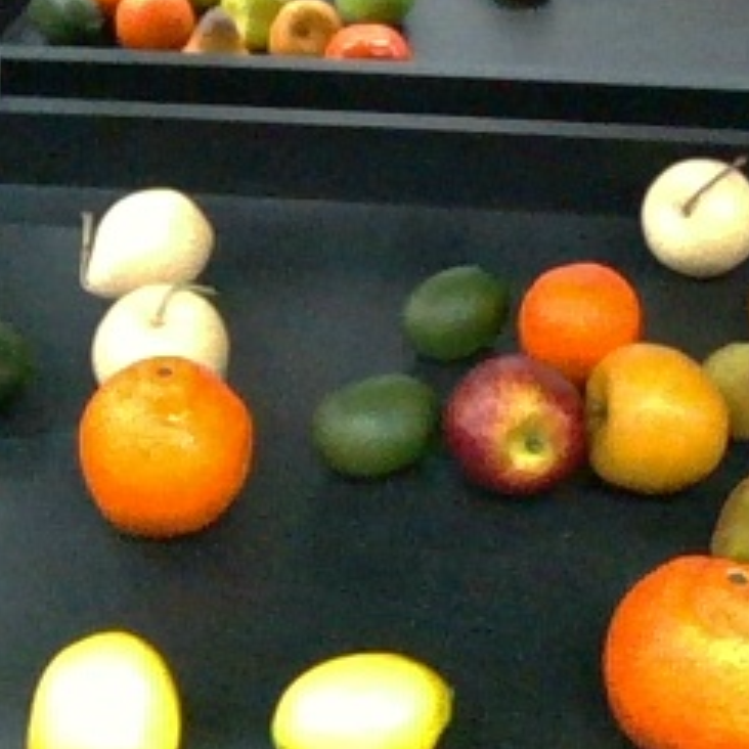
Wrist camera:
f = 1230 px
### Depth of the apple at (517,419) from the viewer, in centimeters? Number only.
70.2

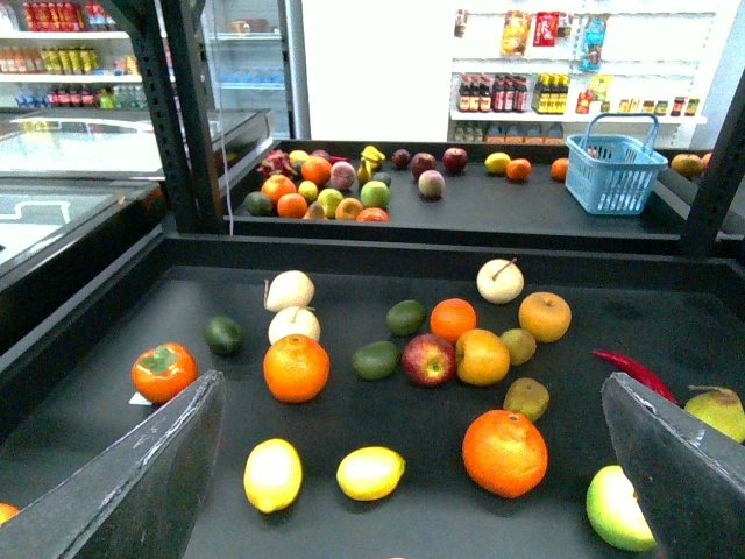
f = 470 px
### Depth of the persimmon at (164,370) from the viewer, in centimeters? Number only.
67.2

